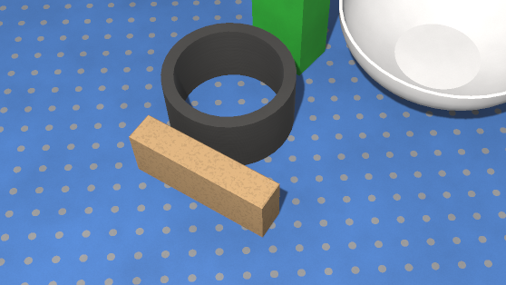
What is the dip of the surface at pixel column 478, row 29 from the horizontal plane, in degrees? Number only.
28
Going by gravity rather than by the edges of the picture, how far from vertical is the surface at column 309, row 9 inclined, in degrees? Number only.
0
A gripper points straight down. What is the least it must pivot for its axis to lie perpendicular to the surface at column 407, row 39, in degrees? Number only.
0
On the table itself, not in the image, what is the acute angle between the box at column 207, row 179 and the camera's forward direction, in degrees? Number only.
56
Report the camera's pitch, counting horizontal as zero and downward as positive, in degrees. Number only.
56
